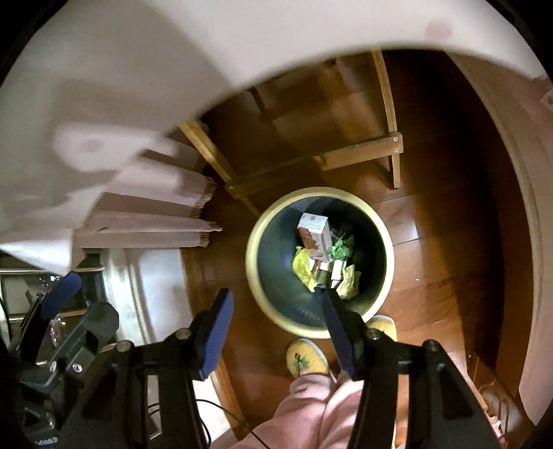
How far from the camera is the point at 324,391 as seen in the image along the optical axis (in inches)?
15.76

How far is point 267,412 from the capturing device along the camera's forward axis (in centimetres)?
61.3

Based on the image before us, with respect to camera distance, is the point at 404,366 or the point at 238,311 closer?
the point at 404,366

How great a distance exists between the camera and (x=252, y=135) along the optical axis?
2.171ft

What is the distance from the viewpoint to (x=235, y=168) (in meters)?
0.68

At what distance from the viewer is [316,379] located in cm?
44.3

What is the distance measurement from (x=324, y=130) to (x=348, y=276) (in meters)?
0.43

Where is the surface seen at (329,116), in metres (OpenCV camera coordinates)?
(0.159, -0.372, 0.562)

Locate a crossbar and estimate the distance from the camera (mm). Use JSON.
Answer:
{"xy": [359, 152], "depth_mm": 384}

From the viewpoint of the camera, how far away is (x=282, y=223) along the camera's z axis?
39.9 cm

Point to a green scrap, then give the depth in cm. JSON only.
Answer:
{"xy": [340, 249], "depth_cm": 44.7}

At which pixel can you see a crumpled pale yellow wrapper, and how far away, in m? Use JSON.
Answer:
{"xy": [351, 283], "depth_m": 0.426}

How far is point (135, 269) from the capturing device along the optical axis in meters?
0.49

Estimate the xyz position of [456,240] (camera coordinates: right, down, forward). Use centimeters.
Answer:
(46.7, 0.9, 40.6)

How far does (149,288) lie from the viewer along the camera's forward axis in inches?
20.53

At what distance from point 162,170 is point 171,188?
60mm

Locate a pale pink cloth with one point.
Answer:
(138,69)

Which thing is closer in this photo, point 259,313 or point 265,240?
point 265,240

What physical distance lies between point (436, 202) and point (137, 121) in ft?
1.96

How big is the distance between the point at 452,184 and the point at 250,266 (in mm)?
550

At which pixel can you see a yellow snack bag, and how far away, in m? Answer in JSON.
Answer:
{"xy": [301, 268], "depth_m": 0.479}

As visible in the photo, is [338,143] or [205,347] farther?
[338,143]
